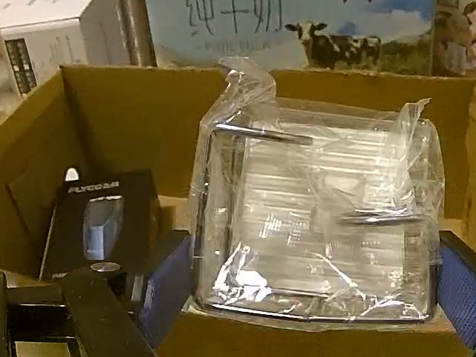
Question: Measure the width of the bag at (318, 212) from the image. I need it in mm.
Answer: approx. 63 millimeters

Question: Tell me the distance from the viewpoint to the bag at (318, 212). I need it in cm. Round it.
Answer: approx. 14 centimeters

